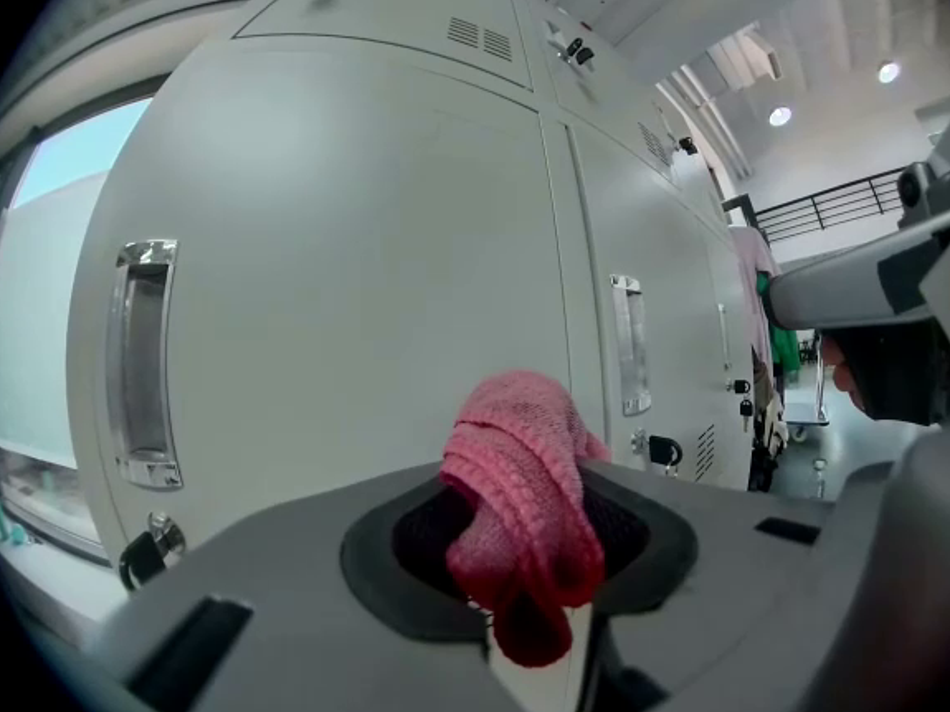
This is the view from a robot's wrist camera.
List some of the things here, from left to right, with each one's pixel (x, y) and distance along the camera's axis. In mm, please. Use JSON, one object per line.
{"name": "white metal cabinet", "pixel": [638, 227], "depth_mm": 216}
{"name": "black key", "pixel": [663, 451], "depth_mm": 157}
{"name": "white metal cabinet", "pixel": [691, 174], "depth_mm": 383}
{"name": "white metal cabinet", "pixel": [711, 242], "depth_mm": 358}

